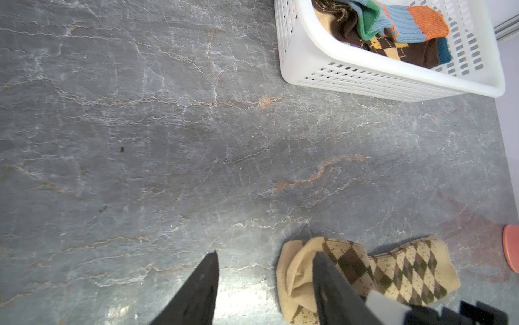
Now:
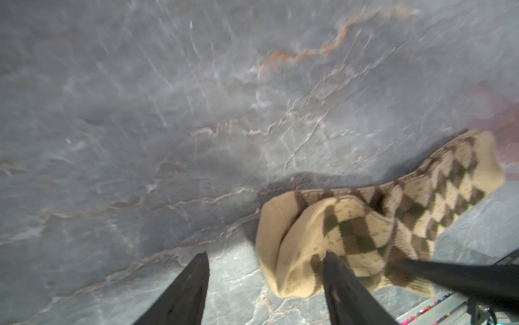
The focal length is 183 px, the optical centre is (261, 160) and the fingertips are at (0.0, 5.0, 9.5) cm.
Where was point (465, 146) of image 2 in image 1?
[424, 245]
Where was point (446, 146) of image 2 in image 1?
[411, 242]
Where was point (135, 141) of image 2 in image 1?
[202, 228]
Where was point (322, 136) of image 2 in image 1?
[308, 231]
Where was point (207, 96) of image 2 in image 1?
[243, 205]
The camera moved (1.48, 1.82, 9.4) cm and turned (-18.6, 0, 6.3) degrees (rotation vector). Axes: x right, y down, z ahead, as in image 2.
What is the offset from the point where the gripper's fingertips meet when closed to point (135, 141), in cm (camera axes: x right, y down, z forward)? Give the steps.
Same point in image 1: (202, 228)
Lens distortion: small
Without the rotation = (202, 228) rotated by (18.6, 0, -6.3) degrees = (210, 171)
Shift in x = 210 - 135 = 75 px
Pixels from centre = 210 - 261 = -51 px
Depth = (focal length * move right - pixels from centre * move ahead) / shift = (183 * 1.48 - (-51) * 9.4) / 75 = (270.84 - (-479.4)) / 75 = 750.24 / 75 = 10.0 cm
Right of the camera = (x - centre x) * depth / focal length = (135 - 261) * 10.0 / 183 = -6.9 cm
Down from the camera = (y - centre y) * depth / focal length = (141 - 160) * 10.0 / 183 = -1.0 cm
From the fingertips = (right, down, depth) - fingertips = (-6.9, -1.0, 10.0) - (0.0, 5.0, 9.5) = (-6.9, -6.0, 0.5) cm
Between the fingers? no
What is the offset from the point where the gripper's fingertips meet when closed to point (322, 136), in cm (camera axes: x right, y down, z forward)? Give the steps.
Same point in image 1: (308, 231)
Lens distortion: small, but non-square pixels can throw off triangulation
Depth by eye ~ 14.5 cm
Right of the camera = (x - centre x) * depth / focal length = (322 - 261) * 14.5 / 183 = 4.8 cm
Down from the camera = (y - centre y) * depth / focal length = (136 - 160) * 14.5 / 183 = -1.9 cm
From the fingertips = (right, down, depth) - fingertips = (4.8, -1.9, 14.5) - (0.0, 5.0, 9.5) = (4.8, -6.9, 5.0) cm
Between the fingers? no
